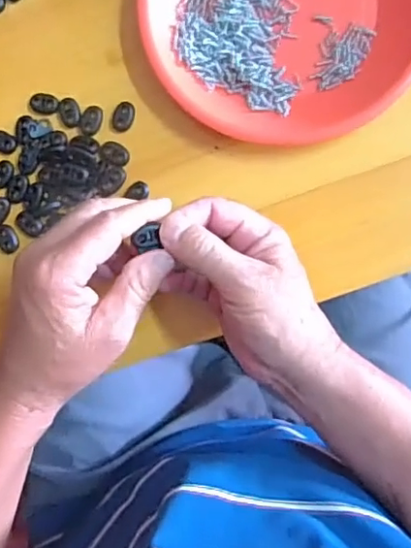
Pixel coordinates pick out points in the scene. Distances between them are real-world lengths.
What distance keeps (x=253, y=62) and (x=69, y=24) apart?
0.140 m

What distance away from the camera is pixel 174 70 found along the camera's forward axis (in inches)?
15.16

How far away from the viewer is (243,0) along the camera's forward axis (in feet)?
1.270

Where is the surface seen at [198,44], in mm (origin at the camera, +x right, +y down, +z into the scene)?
(-6, -162, 390)

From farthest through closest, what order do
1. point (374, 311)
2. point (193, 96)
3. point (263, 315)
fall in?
point (374, 311) → point (193, 96) → point (263, 315)

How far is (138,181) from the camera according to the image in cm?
41.0

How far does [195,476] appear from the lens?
0.362 m

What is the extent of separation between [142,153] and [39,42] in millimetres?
115

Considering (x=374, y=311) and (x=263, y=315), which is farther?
(x=374, y=311)

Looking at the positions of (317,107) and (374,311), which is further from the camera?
(374,311)

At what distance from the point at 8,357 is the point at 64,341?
4.2cm

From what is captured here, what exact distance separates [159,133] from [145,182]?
3.7 cm

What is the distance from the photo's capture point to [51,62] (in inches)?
16.01

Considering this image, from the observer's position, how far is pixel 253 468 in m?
0.377

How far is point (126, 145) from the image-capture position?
1.340ft

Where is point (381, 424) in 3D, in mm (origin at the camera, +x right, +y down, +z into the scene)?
(99, 84, 348)

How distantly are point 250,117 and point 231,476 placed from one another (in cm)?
23.3

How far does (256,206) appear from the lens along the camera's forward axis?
40.8 centimetres

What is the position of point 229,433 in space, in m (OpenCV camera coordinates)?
(0.016, 0.118, 0.455)

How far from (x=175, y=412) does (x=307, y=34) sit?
318 millimetres

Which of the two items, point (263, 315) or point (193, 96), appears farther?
point (193, 96)

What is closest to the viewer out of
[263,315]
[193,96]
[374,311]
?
[263,315]

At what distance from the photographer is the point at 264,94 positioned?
39.3 centimetres
